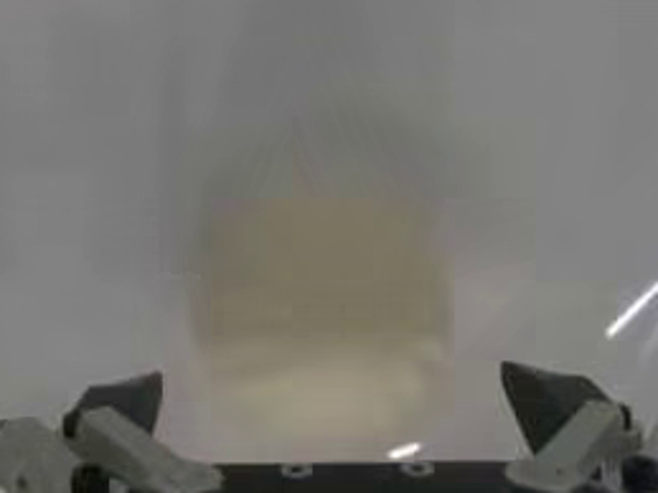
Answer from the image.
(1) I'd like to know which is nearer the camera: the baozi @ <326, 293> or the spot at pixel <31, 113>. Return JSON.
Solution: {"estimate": "spot at pixel <31, 113>"}
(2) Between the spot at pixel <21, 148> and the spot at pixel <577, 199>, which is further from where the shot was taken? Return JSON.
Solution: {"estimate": "spot at pixel <577, 199>"}
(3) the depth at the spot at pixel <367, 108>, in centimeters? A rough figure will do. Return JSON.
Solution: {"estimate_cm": 26}
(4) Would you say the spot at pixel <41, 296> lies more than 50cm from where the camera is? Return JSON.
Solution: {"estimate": false}
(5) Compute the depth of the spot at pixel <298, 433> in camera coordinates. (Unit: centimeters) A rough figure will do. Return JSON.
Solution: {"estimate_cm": 27}
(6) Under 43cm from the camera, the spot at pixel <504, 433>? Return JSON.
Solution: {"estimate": true}
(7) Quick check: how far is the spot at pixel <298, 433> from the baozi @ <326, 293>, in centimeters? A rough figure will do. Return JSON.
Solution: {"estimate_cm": 5}
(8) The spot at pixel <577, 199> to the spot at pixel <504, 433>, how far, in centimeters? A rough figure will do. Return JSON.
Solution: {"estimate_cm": 8}
